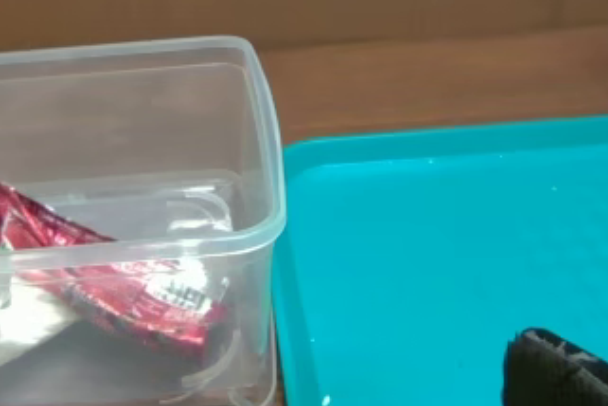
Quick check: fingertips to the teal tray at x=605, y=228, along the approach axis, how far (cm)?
Around 22 cm.
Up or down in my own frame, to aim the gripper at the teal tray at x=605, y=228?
Down.
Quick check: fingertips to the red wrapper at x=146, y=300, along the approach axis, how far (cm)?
Around 12 cm.
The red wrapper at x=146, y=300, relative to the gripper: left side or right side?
Left.
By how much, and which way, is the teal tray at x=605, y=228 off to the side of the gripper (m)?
Right: 0.22 m.
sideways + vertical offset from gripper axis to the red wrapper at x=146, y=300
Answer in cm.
Left: 3 cm and down: 9 cm.
